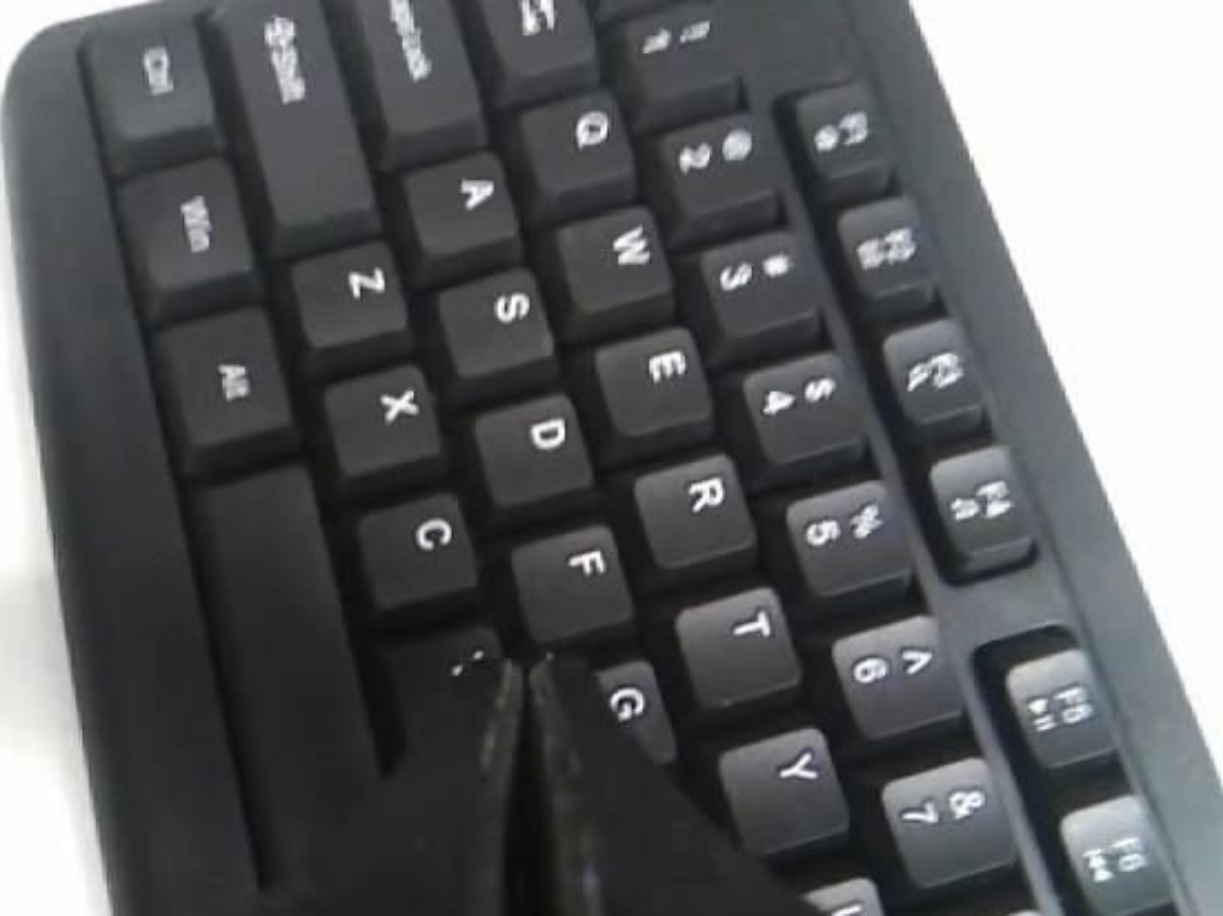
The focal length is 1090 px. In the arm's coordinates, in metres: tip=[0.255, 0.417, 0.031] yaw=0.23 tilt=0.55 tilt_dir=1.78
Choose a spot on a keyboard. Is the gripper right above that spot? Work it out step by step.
Keyboard: at (470, 332)
Where the gripper would land: (515, 782)
Gap right in the image ~ -0.008 m
Gap up in the image ~ 0.062 m
Image right, in the arm's axes = (cos(yaw), sin(yaw)) = (cos(0.23), sin(0.23)) = (0.974, 0.228)
Image up, in the arm's axes = (-sin(yaw), cos(yaw)) = (-0.228, 0.974)
Move = gap right * image right + gap up * image up = -0.008 * (0.974, 0.228) + 0.062 * (-0.228, 0.974) = (-0.022, 0.059) m
Goal = tip + move = (0.255, 0.417) + (-0.022, 0.059) = (0.233, 0.476) m
Length of the move = sqrt((-0.022)**2 + 0.059**2) = 0.063 m
Lined up (within 0.02 m)? 0.063 >= 0.02, so no
